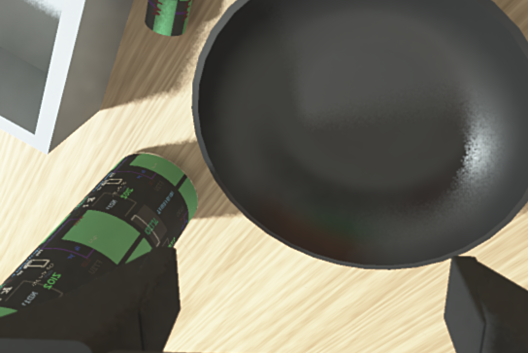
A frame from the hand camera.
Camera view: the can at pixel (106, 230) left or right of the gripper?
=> left
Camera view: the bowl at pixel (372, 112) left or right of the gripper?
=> right
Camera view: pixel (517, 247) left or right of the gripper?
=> right
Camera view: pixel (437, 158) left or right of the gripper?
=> right
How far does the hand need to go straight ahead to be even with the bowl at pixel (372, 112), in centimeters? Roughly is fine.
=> 11 centimeters
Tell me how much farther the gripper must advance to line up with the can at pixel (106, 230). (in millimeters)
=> 86 millimeters
